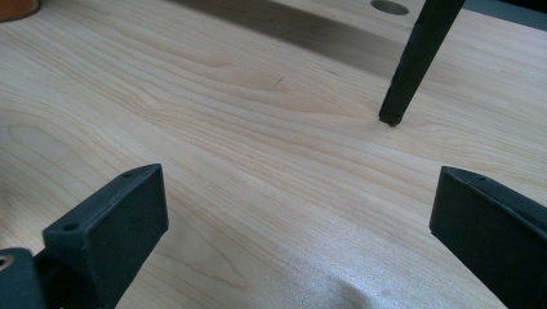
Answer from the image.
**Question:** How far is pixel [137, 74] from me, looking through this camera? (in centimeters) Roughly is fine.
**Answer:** 26 cm

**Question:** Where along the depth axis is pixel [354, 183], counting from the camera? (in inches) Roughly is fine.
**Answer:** 8 in

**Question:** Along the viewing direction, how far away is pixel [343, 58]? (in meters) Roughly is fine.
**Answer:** 0.29 m

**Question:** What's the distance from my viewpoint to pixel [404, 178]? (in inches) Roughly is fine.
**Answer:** 8 in

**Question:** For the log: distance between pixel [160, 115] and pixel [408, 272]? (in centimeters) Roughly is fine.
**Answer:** 20 cm

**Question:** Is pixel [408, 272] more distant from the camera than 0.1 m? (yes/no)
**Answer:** yes

